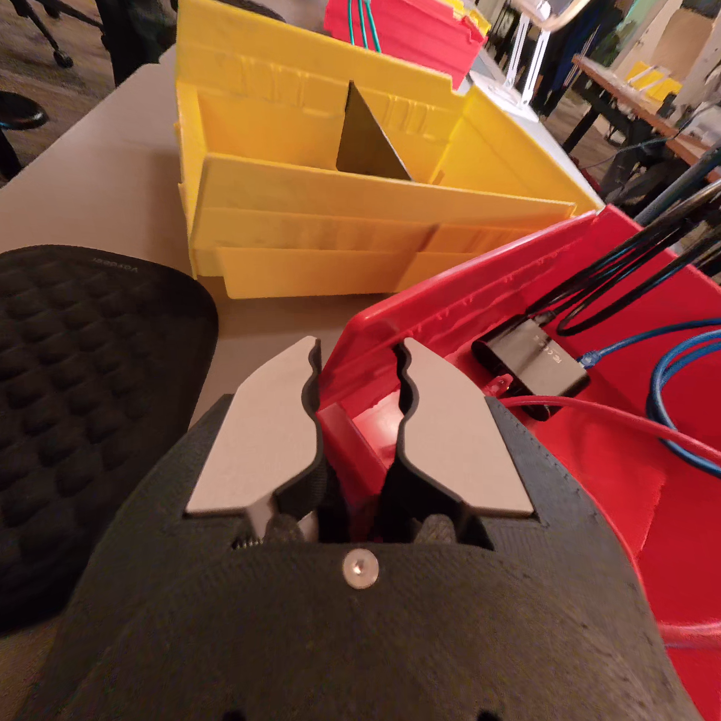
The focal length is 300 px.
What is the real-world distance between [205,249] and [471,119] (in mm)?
336

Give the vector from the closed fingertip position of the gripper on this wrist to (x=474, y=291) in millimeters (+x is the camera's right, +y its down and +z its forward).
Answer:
(62, -29, 20)

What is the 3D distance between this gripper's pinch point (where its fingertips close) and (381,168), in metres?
0.18

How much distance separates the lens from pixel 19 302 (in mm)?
157

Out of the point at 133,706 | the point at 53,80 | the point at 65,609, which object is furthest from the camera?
the point at 53,80

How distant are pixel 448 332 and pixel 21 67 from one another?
2.40m

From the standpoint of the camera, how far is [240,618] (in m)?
0.04

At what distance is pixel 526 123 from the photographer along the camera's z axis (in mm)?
732

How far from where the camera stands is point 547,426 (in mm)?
242

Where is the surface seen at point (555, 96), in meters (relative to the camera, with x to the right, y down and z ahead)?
(1.951, -2.633, 3.019)

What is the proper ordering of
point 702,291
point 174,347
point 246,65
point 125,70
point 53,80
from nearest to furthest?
1. point 174,347
2. point 702,291
3. point 246,65
4. point 125,70
5. point 53,80

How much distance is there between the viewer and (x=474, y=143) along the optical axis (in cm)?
33.4

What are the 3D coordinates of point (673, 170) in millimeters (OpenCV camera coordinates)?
(1592, -966, 1539)

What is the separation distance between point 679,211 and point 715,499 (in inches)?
7.50

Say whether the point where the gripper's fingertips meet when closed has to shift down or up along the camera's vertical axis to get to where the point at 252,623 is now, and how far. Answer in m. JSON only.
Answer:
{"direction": "down", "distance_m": 0.046}

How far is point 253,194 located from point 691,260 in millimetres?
256

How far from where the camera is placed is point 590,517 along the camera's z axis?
0.202 ft

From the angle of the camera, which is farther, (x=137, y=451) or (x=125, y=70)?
(x=125, y=70)

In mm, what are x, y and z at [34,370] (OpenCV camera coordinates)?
(-154, 5, 143)

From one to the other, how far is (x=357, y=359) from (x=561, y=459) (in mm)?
198

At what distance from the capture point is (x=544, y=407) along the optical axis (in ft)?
0.72

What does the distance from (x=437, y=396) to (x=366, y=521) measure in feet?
0.30

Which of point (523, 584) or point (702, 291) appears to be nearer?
point (523, 584)

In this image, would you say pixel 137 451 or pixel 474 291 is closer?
pixel 137 451

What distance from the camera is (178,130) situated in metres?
0.23

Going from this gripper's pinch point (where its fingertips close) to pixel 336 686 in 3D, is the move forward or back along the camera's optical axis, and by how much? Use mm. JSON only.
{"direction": "back", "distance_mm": 106}

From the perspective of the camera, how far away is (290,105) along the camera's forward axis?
0.28 m
